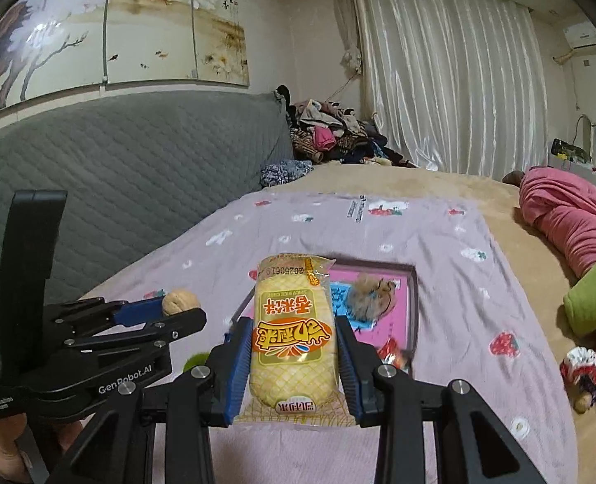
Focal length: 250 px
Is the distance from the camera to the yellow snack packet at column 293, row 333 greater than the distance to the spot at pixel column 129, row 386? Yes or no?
yes
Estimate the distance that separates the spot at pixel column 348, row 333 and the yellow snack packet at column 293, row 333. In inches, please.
0.9
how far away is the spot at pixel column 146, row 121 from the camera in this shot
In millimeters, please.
729
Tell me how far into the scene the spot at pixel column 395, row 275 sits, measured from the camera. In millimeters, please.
501
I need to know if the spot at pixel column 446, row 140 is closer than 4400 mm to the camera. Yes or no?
yes
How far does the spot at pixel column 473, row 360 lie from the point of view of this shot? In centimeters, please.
28.0
